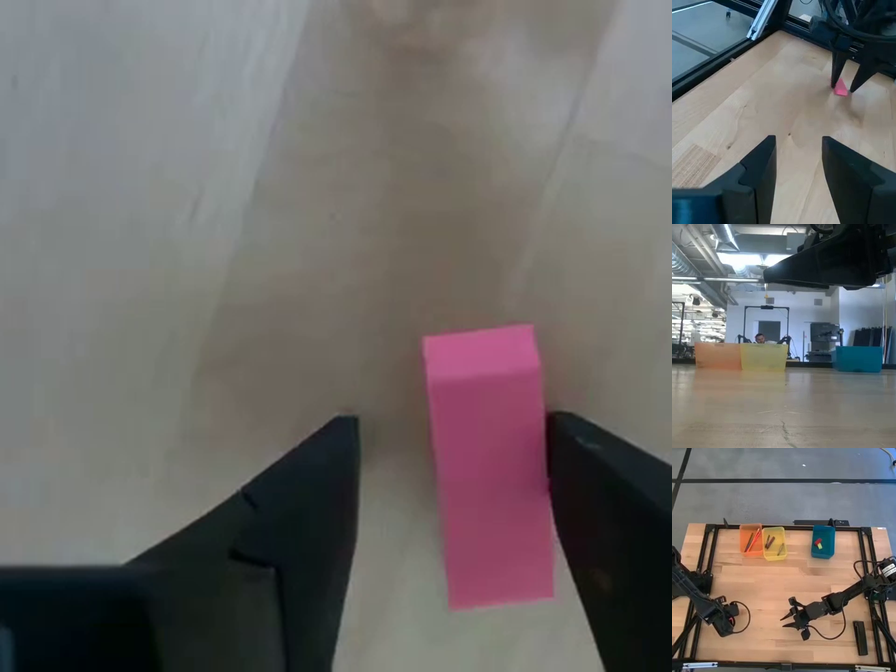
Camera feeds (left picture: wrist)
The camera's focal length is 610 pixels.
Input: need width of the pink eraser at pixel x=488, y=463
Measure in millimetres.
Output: 18 mm.
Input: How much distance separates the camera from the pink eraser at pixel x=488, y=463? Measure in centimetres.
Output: 9.8 cm.
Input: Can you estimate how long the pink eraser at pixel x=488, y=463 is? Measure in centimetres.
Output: 4.7 cm.
